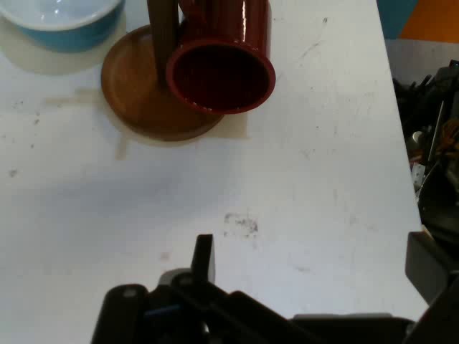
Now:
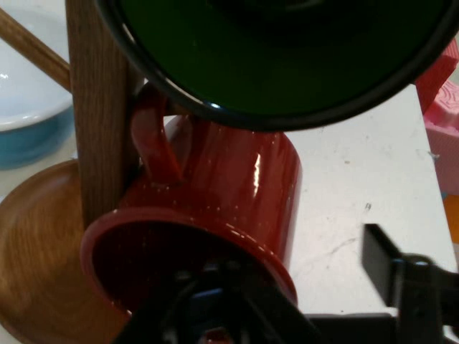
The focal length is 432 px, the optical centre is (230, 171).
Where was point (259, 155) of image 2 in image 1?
[243, 2]
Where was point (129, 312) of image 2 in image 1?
[194, 103]
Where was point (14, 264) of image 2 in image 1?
[123, 97]
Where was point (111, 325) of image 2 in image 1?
[185, 117]
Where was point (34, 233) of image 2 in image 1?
[126, 79]
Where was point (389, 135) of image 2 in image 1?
out of view
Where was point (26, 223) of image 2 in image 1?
[119, 75]
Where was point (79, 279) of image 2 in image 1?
[159, 99]
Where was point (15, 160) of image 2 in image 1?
[96, 40]
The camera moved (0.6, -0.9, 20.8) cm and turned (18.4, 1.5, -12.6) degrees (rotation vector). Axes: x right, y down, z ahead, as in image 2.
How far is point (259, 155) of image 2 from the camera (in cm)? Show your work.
In image 1: (243, 2)
Lens distortion: small
Corrected for the turn = (243, 2) rotated by (-18.4, -1.5, 12.6) degrees = (251, 153)
Parallax in x = 251 − 259 = -8 px, too small to triangulate
Estimated depth ≈ 20.6 cm
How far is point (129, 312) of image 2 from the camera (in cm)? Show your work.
In image 1: (194, 103)
Lens distortion: small
Corrected for the turn = (194, 103) rotated by (-18.4, -1.5, 12.6) degrees = (183, 234)
Parallax in y = 234 − 312 = -78 px
Pixels from centre = 234 − 171 = 63 px
Depth = (focal length × move down − pixels from centre × move ahead) ÷ parallax = (432 × (-0.9) − 63 × 20.8) ÷ (-78) = (-388.8 − 1310.4) ÷ (-78) = -1699.2 ÷ (-78) = 21.8 cm
